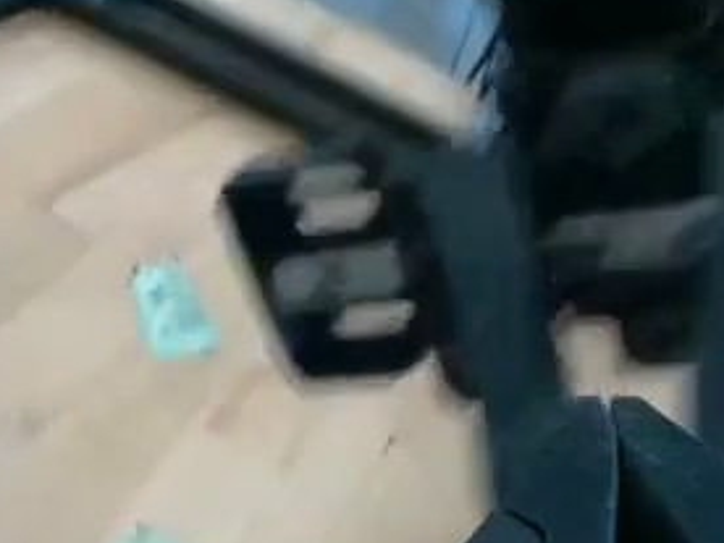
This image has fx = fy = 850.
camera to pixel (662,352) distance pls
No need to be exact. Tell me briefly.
19 cm from the camera.

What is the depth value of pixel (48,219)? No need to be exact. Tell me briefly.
Close to 46 cm.

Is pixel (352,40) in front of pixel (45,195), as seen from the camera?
No

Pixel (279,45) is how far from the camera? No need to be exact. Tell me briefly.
Close to 61 cm.

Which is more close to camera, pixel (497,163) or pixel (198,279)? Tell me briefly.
Pixel (497,163), by the look of it.

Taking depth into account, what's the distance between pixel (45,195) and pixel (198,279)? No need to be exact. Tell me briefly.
Roughly 9 cm in a straight line.

